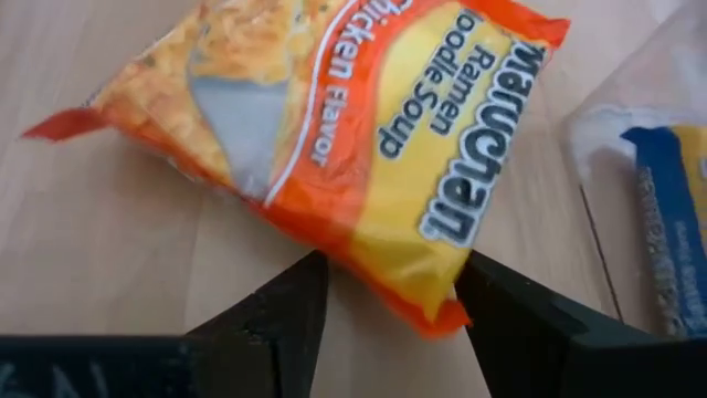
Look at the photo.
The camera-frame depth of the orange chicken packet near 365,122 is 9.7 cm.
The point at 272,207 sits 8.5 cm from the camera.
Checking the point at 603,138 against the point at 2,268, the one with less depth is the point at 2,268.
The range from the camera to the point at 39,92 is 11.0 cm.
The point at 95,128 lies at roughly 8.9 cm from the camera.
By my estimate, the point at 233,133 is 8.8 cm from the camera.
